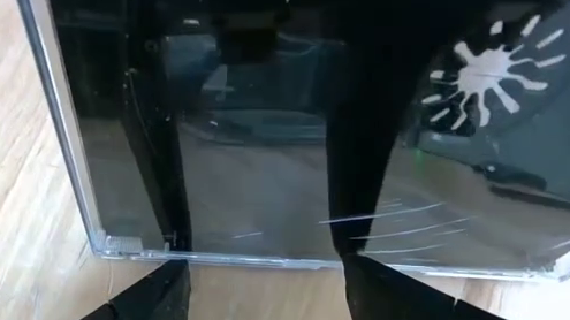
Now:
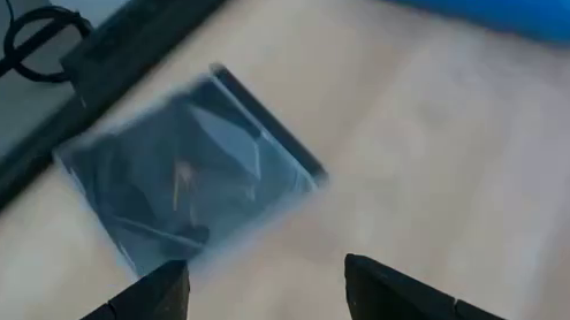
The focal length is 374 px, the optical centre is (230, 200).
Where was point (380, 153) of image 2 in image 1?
out of view
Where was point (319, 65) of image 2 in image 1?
out of view
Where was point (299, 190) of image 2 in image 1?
out of view
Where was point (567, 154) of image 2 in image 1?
out of view
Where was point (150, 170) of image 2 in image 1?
out of view
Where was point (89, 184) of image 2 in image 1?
out of view
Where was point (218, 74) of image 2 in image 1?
out of view
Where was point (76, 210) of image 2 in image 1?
out of view
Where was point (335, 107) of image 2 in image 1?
out of view
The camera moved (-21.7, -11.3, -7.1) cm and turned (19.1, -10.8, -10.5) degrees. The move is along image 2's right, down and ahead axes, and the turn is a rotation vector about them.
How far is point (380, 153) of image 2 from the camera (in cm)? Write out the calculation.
Same point in image 1: out of view, so can't triangulate
Estimated depth ~ 26.1 cm
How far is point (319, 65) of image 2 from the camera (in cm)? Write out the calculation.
Same point in image 1: out of view, so can't triangulate
Estimated depth ~ 29.6 cm
